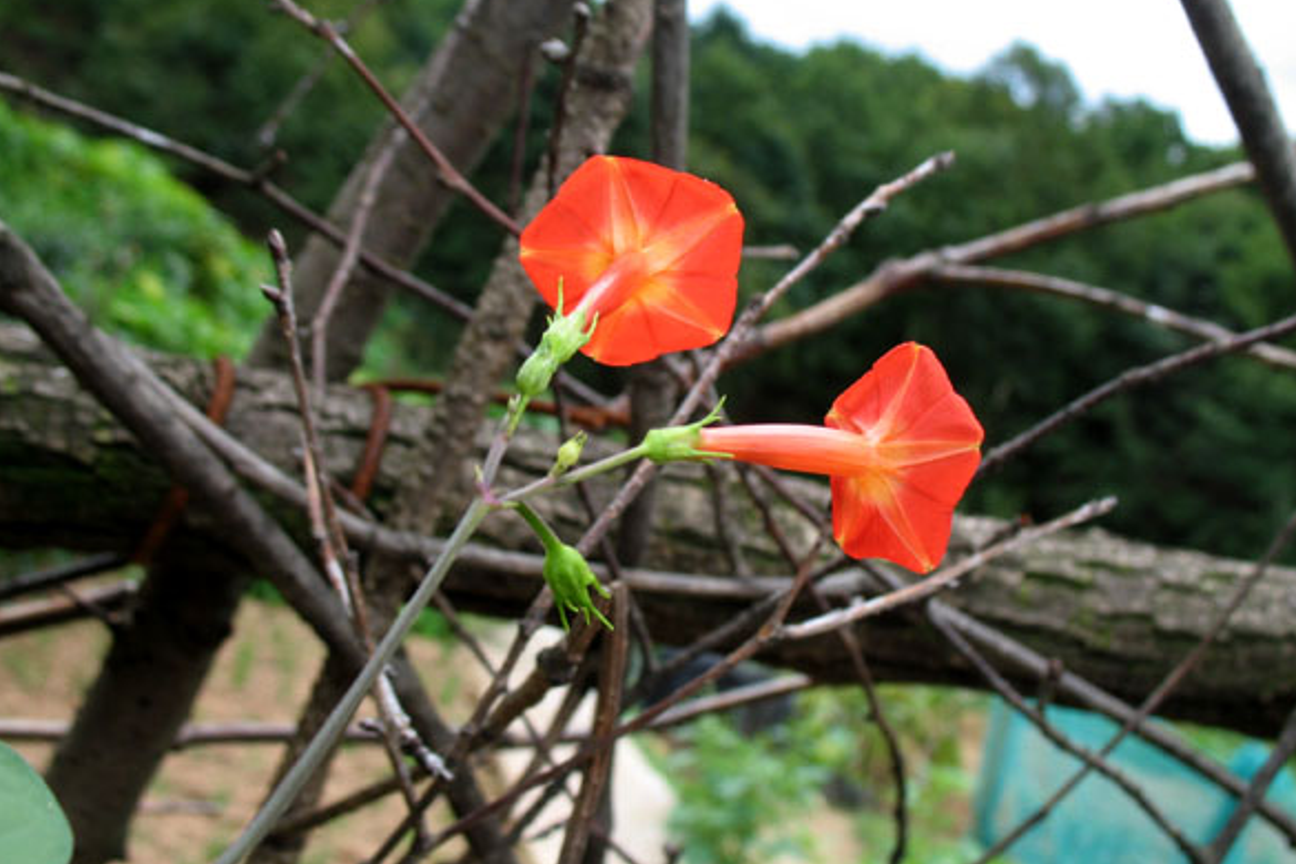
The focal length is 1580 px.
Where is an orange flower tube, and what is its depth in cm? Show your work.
Position in the image: (878, 457)
Endpoints: (694, 437), (978, 466)
Apparent size = √((978 − 694)² + (466 − 437)²) = 285 px
Physical size ≈ 2.9 cm
Depth = focal length × physical size ÷ apparent size = 1580 × 2.9 ÷ 285 = 16.1 cm
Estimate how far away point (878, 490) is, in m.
0.162
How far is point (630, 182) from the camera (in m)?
0.171
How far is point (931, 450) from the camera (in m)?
0.160
